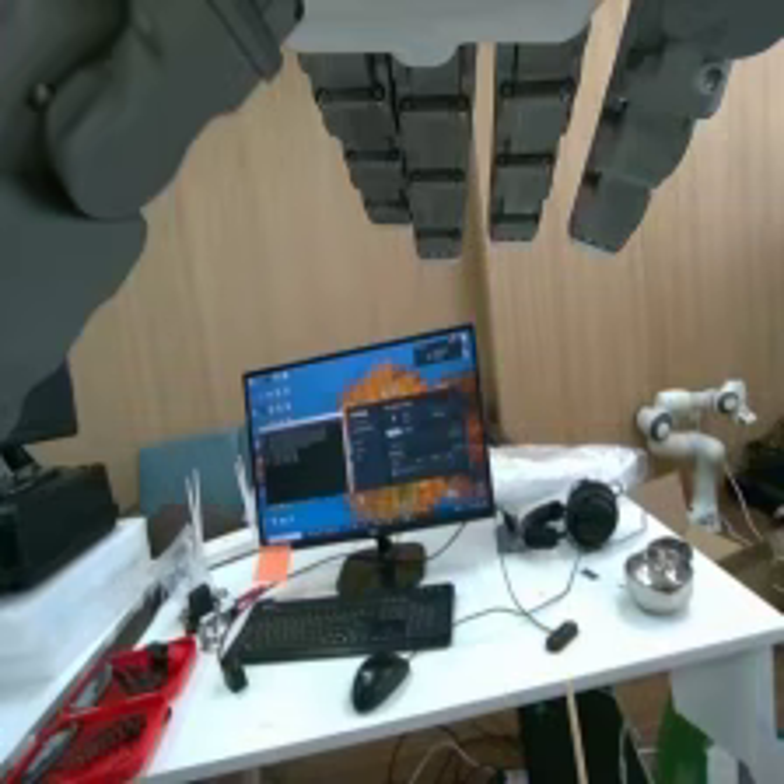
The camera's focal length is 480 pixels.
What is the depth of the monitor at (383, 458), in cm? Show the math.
True size ~ 52.9 cm
Edge pixels: (253, 473), (483, 448)
Size in the image = sqrt((483 - 253)**2 + (473 - 448)**2) = 231 px
Distance from the camera = focal length * true size / size in the image = 480 * 52.9 / 231 = 109.9 cm
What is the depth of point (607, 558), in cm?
98.5
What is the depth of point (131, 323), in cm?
269.3
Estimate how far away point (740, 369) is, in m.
2.67
